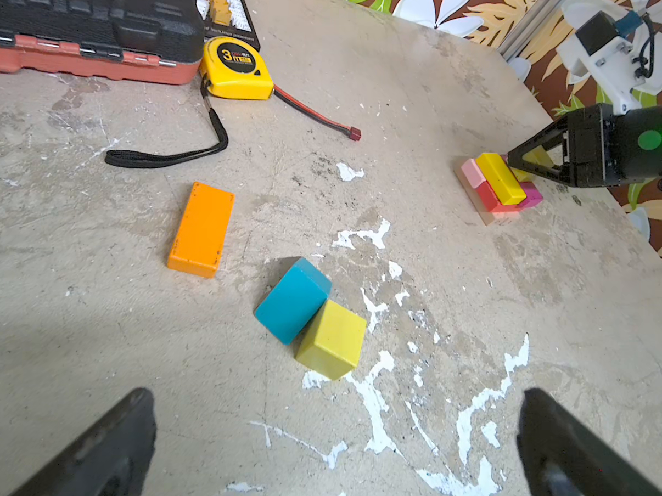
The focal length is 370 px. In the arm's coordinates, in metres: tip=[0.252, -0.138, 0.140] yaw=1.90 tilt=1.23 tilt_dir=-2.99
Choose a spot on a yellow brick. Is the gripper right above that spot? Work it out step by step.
Yellow brick: pixel (494, 168)
Spot straight below the gripper: (216, 485)
Error right in the image ≈ 0.233 m
Error up in the image ≈ 0.264 m
Image right, in the arm's axes = (cos(yaw), sin(yaw)) = (cos(1.90), sin(1.90)) = (-0.323, 0.946)
Image up, in the arm's axes = (-sin(yaw), cos(yaw)) = (-0.946, -0.323)
Move = error right × image right + error up × image up = 0.233 × (-0.323, 0.946) + 0.264 × (-0.946, -0.323) = (-0.325, 0.135) m
Goal = tip + move = (0.252, -0.138) + (-0.325, 0.135) = (-0.073, -0.003) m
Distance to move = √((-0.325)² + 0.135²) = 0.352 m
Lined up (within 0.02 m)? 0.352 ≥ 0.02, so no
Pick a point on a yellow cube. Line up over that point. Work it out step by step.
Yellow cube: pixel (330, 349)
Spot straight below the gripper: (216, 485)
Error right in the image ≈ 0.046 m
Error up in the image ≈ 0.058 m
Image right, in the arm's axes = (cos(yaw), sin(yaw)) = (cos(1.90), sin(1.90)) = (-0.323, 0.946)
Image up, in the arm's axes = (-sin(yaw), cos(yaw)) = (-0.946, -0.323)
Move = error right × image right + error up × image up = 0.046 × (-0.323, 0.946) + 0.058 × (-0.946, -0.323) = (-0.070, 0.025) m
Goal = tip + move = (0.252, -0.138) + (-0.070, 0.025) = (0.182, -0.113) m
Distance to move = √((-0.070)² + 0.025²) = 0.074 m
Lined up already (within 0.02 m)? 0.074 ≥ 0.02, so no
